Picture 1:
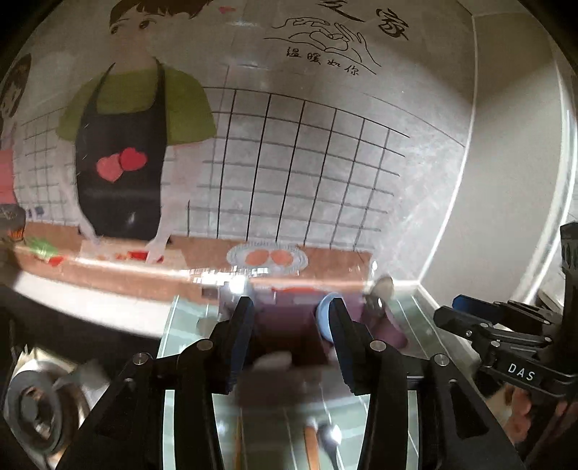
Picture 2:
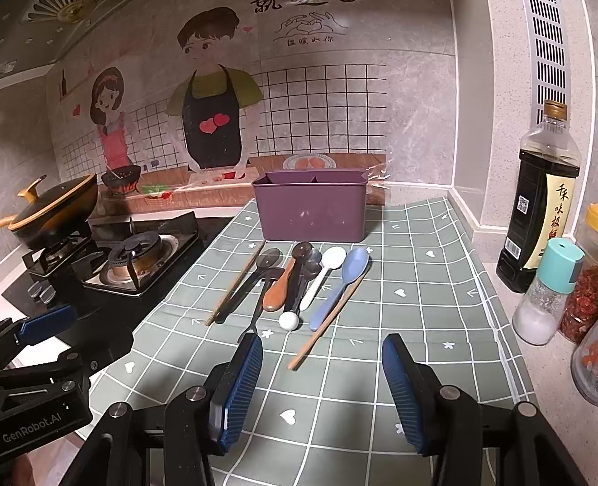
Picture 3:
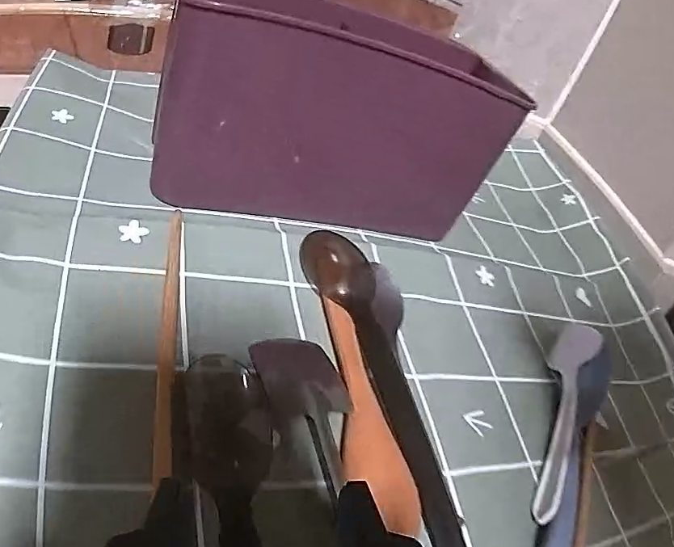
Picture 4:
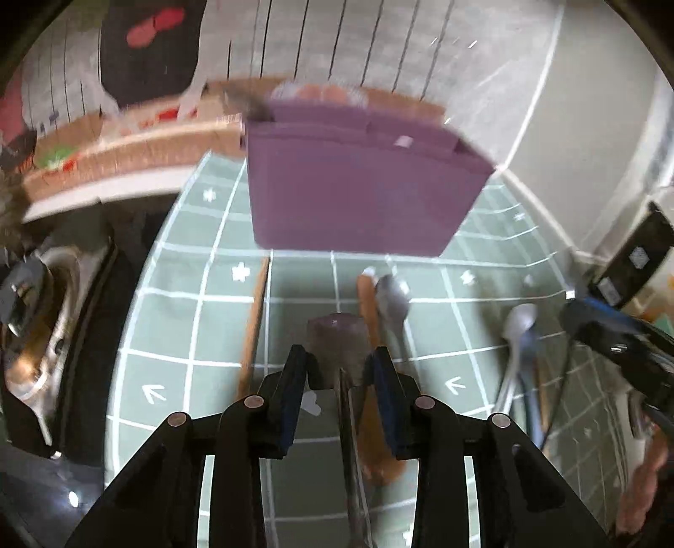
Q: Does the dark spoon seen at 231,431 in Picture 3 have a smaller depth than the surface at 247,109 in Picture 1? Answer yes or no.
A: yes
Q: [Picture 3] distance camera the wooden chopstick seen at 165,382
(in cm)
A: 16.6 centimetres
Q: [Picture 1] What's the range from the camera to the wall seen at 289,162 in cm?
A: 25.9 centimetres
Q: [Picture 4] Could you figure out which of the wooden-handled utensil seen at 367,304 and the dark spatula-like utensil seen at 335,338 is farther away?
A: the wooden-handled utensil
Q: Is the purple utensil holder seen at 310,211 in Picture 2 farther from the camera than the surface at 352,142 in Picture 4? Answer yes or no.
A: yes
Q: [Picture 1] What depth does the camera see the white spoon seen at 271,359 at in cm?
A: 15.7 centimetres
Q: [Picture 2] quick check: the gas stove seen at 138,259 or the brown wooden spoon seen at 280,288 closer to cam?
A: the brown wooden spoon
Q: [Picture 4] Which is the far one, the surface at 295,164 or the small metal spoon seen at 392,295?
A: the small metal spoon seen at 392,295
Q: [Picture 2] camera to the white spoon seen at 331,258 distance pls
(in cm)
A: 40.9 centimetres
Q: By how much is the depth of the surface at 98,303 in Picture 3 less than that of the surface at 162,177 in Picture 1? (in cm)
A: 5.9 centimetres
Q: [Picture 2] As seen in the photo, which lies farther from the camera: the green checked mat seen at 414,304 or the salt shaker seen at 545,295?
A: the green checked mat
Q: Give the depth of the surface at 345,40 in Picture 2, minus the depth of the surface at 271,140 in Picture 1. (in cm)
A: 20.3 centimetres
